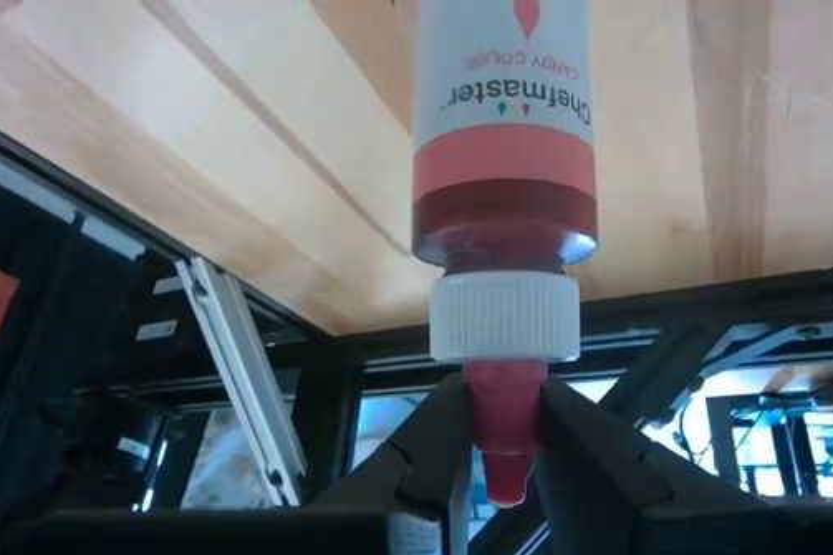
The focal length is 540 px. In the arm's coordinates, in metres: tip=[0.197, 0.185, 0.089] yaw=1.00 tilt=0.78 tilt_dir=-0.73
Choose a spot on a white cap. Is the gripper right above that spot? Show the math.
White cap: at (504, 318)
Where the gripper would land: (537, 51)
Gap right in the image ≈ -0.002 m
Gap up in the image ≈ 0.024 m, after correcting for the viewing angle (in raw pixels, the point is below the landing spot)
Image right, in the arm's axes = (cos(yaw), sin(yaw)) = (cos(1.00), sin(1.00)) = (0.540, 0.841)
Image up, in the arm's axes = (-sin(yaw), cos(yaw)) = (-0.841, 0.540)
Move = gap right × image right + gap up × image up = -0.002 × (0.540, 0.841) + 0.024 × (-0.841, 0.540) = (-0.021, 0.011) m
Goal = tip + move = (0.197, 0.185) + (-0.021, 0.011) = (0.176, 0.196) m
Length of the move = √((-0.021)² + 0.011²) = 0.024 m
Lined up (within 0.02 m)? 0.024 ≥ 0.02, so no
